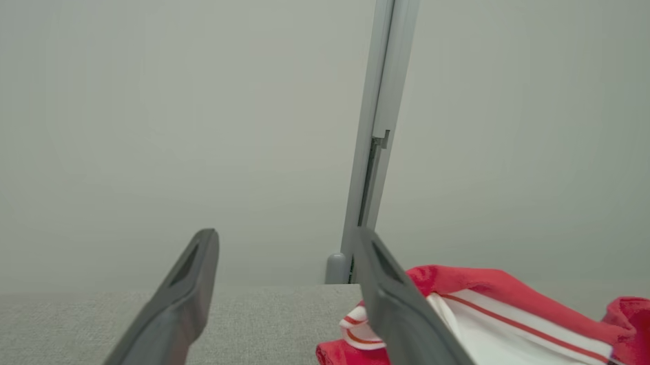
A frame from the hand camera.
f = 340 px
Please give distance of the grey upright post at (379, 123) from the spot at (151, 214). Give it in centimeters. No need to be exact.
46 centimetres
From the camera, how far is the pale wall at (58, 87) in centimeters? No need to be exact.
52 centimetres
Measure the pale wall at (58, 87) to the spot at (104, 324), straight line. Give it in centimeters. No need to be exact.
44 centimetres
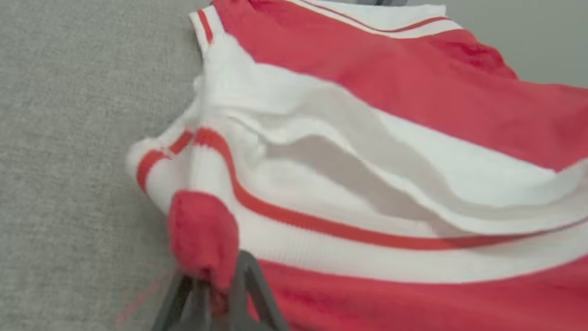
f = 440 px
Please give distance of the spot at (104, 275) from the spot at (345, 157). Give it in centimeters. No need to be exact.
8 centimetres
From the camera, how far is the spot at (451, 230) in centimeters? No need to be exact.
14 centimetres
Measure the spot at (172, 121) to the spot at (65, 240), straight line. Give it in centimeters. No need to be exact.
7 centimetres
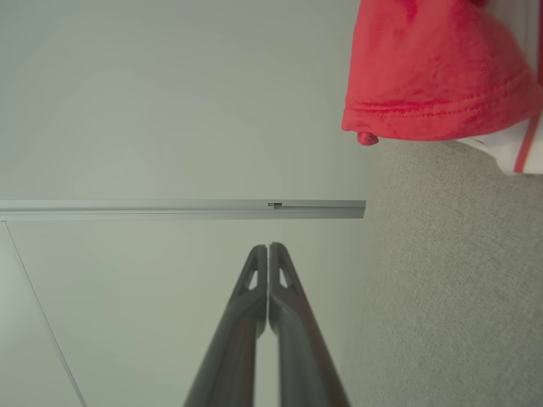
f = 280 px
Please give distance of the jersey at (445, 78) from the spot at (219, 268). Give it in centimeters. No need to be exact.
76 centimetres
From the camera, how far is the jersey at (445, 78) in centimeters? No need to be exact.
13 centimetres
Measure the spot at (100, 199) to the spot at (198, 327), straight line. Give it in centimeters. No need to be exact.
49 centimetres
